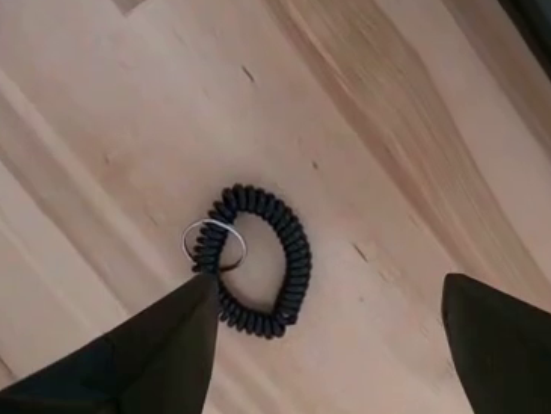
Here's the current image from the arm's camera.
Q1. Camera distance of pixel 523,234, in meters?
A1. 0.186

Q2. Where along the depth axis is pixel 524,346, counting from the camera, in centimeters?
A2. 7.5

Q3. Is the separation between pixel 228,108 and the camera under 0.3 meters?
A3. Yep.

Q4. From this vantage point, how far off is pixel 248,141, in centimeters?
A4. 18.2

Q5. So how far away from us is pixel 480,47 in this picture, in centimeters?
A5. 17.4

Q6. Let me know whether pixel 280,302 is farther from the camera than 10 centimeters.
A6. Yep.

